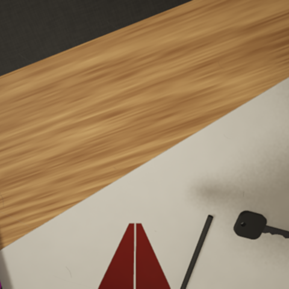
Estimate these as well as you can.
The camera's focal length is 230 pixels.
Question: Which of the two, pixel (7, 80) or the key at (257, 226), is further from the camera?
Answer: key at (257, 226)

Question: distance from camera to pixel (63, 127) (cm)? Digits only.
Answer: 16.5

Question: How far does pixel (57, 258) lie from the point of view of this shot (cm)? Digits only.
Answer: 19.1

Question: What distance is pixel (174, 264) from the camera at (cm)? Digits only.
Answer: 20.0

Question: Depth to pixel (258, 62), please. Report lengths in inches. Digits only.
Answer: 6.4

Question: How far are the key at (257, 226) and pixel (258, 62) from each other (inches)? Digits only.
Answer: 5.0

